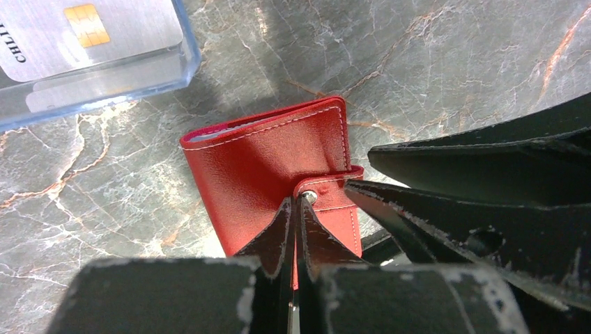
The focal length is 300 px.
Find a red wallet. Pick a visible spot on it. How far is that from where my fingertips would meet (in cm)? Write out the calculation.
Where the fingertips would meet: pixel (296, 205), depth ≈ 14.9 cm
Red wallet: pixel (270, 156), depth ≈ 14.0 cm
Ahead = object depth − fingertip depth = 14.0 − 14.9 = -0.9 cm
Right of the fingertips ≈ -1.2 cm
Down from the fingertips ≈ -2.4 cm
Total distance = √(ahead² + right² + down²) = √((-0.9)² + (-1.2)² + (-2.4)²) = 2.8 cm
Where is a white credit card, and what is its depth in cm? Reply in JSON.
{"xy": [62, 35], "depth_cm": 9.3}
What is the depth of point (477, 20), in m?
0.157
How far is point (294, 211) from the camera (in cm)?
12.7
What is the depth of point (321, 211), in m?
0.157
